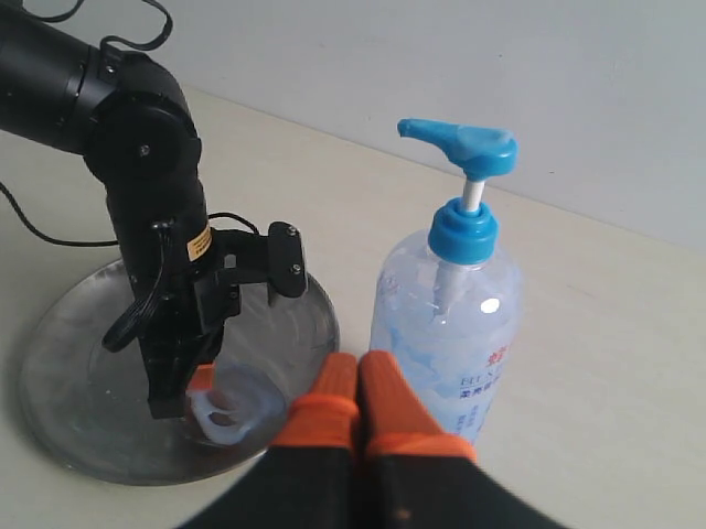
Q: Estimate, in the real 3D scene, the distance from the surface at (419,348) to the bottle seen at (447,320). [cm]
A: Approximately 2.6 cm.
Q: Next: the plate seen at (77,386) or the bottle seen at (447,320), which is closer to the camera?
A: The bottle.
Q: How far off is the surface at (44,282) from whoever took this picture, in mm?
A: Approximately 532 mm.
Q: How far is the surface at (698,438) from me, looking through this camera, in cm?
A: Approximately 44.4 cm.
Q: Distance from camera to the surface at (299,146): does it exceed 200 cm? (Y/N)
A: N.
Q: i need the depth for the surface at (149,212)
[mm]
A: Approximately 309 mm.
